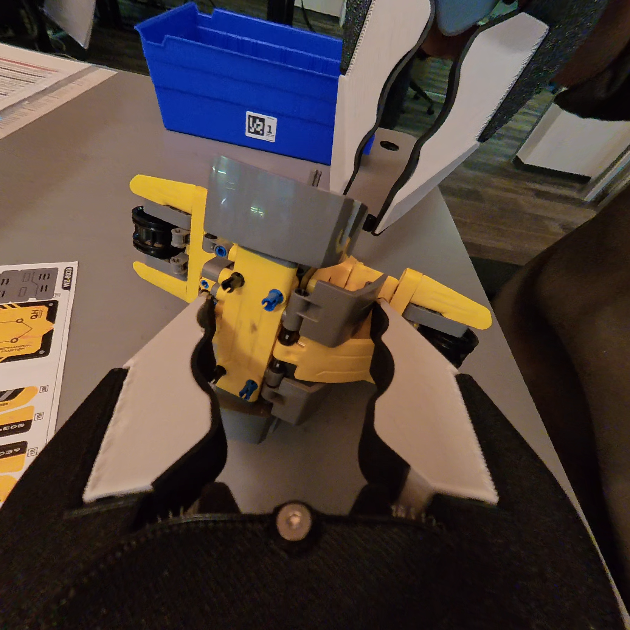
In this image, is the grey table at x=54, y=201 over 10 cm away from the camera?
yes
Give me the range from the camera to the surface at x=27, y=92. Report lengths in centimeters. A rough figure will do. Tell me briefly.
Roughly 41 cm.
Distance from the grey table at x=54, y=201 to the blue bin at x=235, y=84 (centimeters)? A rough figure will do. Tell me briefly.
Around 24 cm.
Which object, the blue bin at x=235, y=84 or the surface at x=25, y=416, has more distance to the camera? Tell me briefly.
The blue bin at x=235, y=84, by depth.
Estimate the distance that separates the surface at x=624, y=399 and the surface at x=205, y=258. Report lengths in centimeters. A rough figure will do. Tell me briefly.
Around 27 cm, point to point.
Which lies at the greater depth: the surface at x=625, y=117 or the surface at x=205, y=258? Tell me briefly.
The surface at x=625, y=117.
